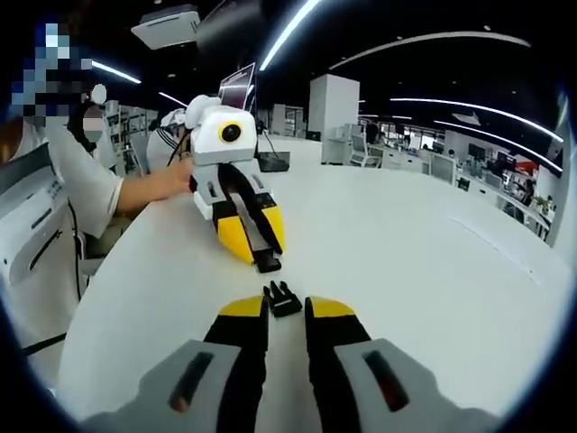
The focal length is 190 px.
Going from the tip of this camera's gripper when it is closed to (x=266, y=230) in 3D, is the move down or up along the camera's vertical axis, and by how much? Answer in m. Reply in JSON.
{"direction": "up", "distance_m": 0.041}

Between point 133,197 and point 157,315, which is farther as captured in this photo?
point 133,197

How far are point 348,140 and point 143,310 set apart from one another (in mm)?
4397

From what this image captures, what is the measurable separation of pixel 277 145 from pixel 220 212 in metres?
1.995

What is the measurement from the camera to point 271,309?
12.3cm

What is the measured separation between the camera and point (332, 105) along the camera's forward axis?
4.384 metres

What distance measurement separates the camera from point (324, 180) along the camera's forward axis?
1.518ft

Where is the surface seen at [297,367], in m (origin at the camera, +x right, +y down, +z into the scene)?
(0.006, 0.089, 0.085)

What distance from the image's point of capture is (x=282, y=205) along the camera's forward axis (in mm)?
302

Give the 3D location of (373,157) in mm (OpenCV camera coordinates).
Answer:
(1541, -1046, 3057)

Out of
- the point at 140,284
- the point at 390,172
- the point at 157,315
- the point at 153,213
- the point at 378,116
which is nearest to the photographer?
the point at 157,315

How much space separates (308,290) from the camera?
0.475 feet

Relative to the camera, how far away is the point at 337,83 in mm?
4153

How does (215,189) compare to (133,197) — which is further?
(133,197)

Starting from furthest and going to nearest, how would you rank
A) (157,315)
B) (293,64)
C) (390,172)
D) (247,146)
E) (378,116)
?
(378,116) > (293,64) > (390,172) > (247,146) > (157,315)

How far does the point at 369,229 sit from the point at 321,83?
18.229ft

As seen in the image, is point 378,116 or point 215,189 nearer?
point 215,189

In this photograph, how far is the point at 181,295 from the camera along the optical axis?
12.6 centimetres

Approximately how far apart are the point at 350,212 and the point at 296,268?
6.37 inches

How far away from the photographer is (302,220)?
259mm

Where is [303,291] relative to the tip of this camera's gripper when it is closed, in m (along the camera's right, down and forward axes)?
(0.001, 0.006, 0.016)

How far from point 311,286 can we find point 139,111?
6.579 m

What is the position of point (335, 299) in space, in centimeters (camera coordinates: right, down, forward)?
(3.8, 6.6, 13.7)

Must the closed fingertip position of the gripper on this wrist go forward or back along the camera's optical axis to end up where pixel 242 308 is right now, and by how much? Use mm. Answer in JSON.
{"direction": "back", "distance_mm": 35}

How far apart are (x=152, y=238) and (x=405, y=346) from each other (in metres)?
0.276

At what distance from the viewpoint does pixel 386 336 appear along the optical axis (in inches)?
3.94

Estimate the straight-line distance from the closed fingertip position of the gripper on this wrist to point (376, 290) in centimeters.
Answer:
6.8
